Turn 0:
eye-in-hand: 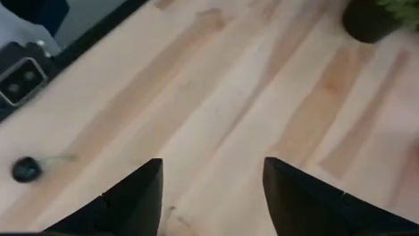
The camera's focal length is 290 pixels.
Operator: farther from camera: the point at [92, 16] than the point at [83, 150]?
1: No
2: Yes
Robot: 2
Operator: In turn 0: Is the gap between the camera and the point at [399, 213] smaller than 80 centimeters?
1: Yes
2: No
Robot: 1
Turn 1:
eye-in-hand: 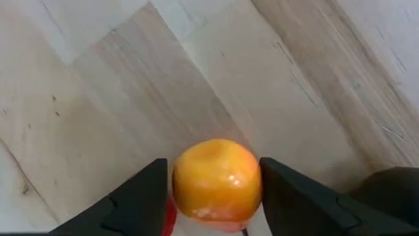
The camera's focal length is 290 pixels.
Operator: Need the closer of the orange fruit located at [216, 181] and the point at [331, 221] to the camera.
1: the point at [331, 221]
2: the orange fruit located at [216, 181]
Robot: 1
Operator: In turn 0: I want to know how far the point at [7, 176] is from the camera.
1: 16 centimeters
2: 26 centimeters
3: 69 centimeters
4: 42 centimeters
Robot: 2
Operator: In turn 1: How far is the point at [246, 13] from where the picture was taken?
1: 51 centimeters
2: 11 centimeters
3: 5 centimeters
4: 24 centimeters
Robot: 2
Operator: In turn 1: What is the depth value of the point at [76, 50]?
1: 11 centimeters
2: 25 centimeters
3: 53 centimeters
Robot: 1
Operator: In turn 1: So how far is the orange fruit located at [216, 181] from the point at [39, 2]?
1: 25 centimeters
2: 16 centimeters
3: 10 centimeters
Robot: 3
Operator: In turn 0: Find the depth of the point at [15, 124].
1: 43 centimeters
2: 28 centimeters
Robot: 2
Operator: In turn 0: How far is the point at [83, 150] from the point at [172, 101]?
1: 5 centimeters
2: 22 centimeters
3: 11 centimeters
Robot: 3
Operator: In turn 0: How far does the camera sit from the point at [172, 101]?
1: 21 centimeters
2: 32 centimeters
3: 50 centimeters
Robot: 2
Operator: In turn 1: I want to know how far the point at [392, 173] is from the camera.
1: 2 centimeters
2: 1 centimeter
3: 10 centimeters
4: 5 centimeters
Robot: 3
